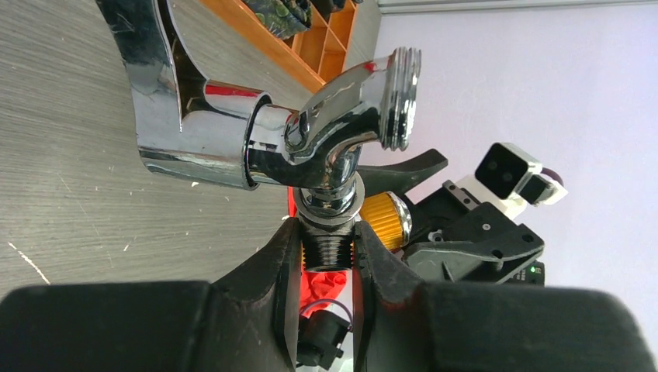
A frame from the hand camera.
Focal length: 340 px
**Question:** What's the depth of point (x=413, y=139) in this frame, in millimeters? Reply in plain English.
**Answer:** About 840 millimeters from the camera.

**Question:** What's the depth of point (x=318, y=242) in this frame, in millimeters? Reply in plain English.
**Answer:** About 129 millimeters from the camera.

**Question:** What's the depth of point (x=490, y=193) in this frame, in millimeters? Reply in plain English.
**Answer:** About 302 millimeters from the camera.

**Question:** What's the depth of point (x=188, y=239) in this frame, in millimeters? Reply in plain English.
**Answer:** About 418 millimeters from the camera.

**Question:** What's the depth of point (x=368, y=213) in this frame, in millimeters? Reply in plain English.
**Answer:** About 225 millimeters from the camera.

